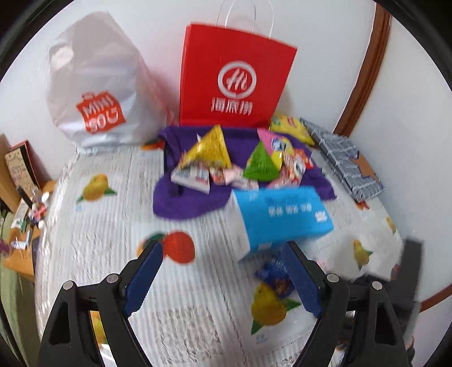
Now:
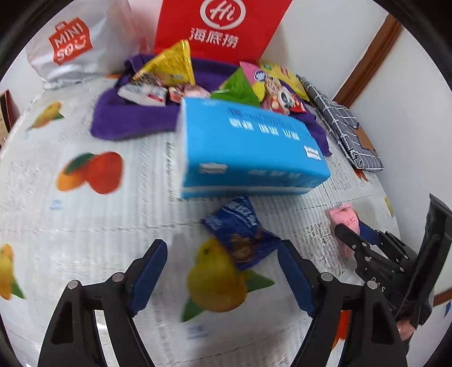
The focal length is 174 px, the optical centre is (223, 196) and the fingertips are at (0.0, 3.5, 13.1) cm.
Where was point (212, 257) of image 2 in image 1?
[263, 294]
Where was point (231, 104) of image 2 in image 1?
[266, 192]
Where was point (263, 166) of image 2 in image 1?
[291, 237]
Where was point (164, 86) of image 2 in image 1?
[206, 168]
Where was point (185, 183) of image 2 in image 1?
[245, 255]
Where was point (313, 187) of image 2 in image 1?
[323, 235]
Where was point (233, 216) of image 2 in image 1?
[273, 269]
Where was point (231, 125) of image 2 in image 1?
[270, 214]
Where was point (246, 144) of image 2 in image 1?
[280, 225]
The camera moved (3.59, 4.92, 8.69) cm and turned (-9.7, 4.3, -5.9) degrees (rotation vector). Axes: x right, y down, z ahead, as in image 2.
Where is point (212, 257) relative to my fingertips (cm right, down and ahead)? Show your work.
Same point in image 1: (263, 294)
Lens distortion: too large to triangulate
Depth ≈ 13.8 cm
Right of the camera ≈ -0.8 cm
Down from the camera ≈ 5.1 cm
Offset = (right, down, depth) - fingertips = (-0.8, 5.1, 13.8) - (0.0, 3.5, 13.1) = (-0.8, 1.6, 0.7) cm
Between the fingers? maybe
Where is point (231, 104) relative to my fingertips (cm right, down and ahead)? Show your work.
Same point in image 1: (266, 192)
Lens distortion: too large to triangulate
Depth ≈ 15.1 cm
Right of the camera ≈ 0.8 cm
Down from the camera ≈ -8.9 cm
Offset = (right, down, depth) - fingertips = (0.8, -8.9, 15.1) - (0.0, 3.5, 13.1) = (0.8, -12.4, 2.0) cm
Between the fingers? no
